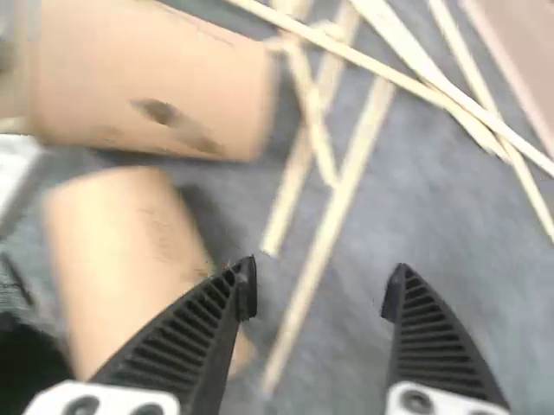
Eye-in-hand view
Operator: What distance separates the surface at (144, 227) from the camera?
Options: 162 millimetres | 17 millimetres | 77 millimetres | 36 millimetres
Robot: 162 millimetres
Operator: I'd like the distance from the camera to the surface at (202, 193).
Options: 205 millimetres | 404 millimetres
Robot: 205 millimetres
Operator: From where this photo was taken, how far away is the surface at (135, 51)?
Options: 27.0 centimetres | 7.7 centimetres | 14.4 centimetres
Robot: 14.4 centimetres
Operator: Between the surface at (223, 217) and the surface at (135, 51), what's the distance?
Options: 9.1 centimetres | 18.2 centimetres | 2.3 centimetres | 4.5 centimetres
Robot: 9.1 centimetres
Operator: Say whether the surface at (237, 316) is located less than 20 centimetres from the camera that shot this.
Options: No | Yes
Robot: Yes
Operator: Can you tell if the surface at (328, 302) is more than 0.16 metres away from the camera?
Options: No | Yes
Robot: Yes
